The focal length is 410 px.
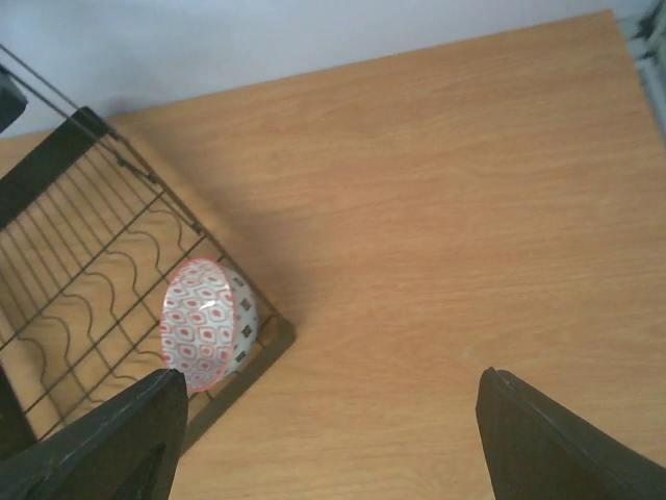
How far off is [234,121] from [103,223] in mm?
218

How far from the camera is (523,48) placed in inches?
18.65

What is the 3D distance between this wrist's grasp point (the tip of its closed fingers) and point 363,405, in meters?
0.316

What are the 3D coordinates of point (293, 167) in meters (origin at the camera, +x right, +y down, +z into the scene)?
(-0.043, -0.096, 0.494)

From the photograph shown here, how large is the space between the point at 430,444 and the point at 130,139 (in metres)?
0.538

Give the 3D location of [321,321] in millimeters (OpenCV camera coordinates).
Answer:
(-9, 77, 424)

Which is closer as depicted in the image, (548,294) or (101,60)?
(548,294)

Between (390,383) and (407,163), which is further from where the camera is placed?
(407,163)

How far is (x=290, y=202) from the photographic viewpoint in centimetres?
47.9

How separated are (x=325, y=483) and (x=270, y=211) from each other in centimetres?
28.8

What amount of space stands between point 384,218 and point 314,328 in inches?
5.48

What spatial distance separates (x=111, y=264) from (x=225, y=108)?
24.9cm

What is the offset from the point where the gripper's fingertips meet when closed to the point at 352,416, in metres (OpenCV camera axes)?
(0.020, 0.126, 0.292)

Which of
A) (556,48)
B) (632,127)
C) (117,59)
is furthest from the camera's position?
(117,59)

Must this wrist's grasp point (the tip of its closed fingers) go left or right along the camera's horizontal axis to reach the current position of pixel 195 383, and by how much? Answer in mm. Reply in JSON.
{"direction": "left", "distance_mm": 120}

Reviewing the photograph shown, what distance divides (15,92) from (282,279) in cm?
27.7

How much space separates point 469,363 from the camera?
0.378 meters

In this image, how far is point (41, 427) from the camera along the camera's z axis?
0.449m

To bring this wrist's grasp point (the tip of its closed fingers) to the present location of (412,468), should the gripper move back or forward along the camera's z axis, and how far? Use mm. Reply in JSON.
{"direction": "forward", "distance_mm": 266}

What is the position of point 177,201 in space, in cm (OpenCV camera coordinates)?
(-17.2, -5.1, 46.1)

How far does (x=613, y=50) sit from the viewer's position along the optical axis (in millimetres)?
446

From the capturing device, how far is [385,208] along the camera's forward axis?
17.65 inches

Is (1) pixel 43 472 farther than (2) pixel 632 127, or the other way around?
(2) pixel 632 127

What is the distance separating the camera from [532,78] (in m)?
0.458

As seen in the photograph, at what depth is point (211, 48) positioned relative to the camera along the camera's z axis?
49.5 cm

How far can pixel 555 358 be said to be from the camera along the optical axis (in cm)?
36.3

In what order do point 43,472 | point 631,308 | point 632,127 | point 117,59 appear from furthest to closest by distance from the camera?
point 117,59 → point 632,127 → point 631,308 → point 43,472
